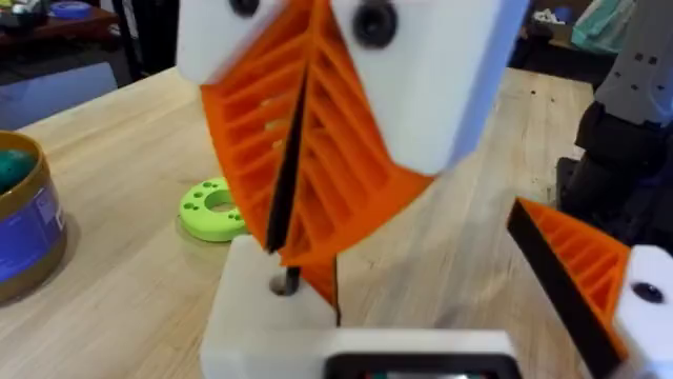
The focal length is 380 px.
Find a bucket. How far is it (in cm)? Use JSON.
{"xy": [26, 225], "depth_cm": 29.8}
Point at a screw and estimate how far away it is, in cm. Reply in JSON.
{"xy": [292, 276], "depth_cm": 12.9}
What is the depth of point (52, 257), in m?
0.333
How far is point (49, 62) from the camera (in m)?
1.400
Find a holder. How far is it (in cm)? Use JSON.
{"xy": [264, 320], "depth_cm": 11.8}
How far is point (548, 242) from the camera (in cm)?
17.2
